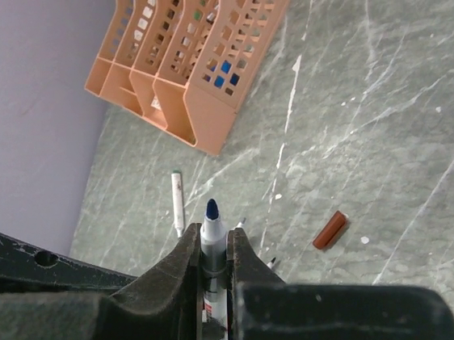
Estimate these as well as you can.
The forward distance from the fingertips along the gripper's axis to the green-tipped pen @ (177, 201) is 9.4 in.
